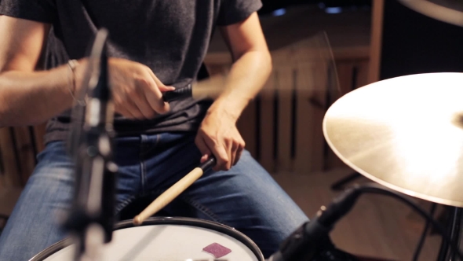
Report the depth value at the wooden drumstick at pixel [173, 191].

134.5 centimetres

